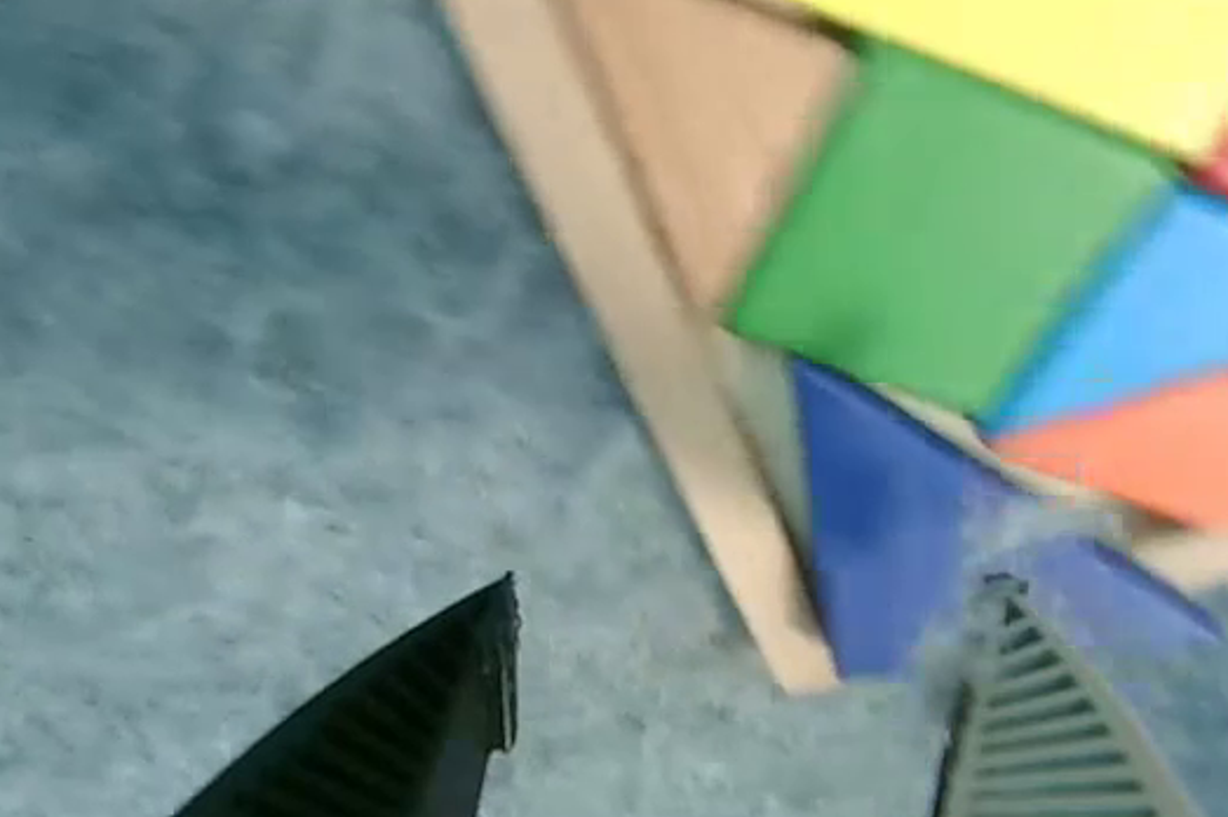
(1) With the camera turning rightward, would whatever is at the centre of the current view leave the shot later or earlier than the blue triangle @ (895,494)?
Solution: earlier
(2) Bucketing x into two bins where bin 0 is the right half, which does the blue triangle fall in, column 1 or column 0?
Solution: column 0
(3) Does a rightward nudge carry the green square away from the centre or toward the centre of the image?
Solution: away from the centre
(4) For someone behind the camera facing the same way, is the green square on their left-hand side?
Solution: no
